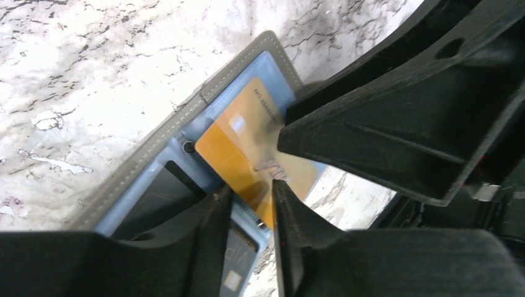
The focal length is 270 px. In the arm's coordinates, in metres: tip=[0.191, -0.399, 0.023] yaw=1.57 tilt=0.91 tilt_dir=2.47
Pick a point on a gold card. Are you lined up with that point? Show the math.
Gold card: at (236, 145)
Where the gripper would land if it went straight down: (249, 183)
Offset right in the image ~ -0.007 m
Offset up in the image ~ 0.022 m
Image right, in the arm's axes = (cos(yaw), sin(yaw)) = (cos(1.57), sin(1.57)) = (0.001, 1.000)
Image up, in the arm's axes = (-sin(yaw), cos(yaw)) = (-1.000, 0.001)
Move = offset right * image right + offset up * image up = -0.007 * (0.001, 1.000) + 0.022 * (-1.000, 0.001) = (-0.022, -0.007) m
New position = tip + move = (0.191, -0.399) + (-0.022, -0.007) = (0.169, -0.406) m
Distance to move = sqrt((-0.022)**2 + (-0.007)**2) = 0.023 m
Lined up (within 0.02 m)? 0.023 >= 0.02, so no
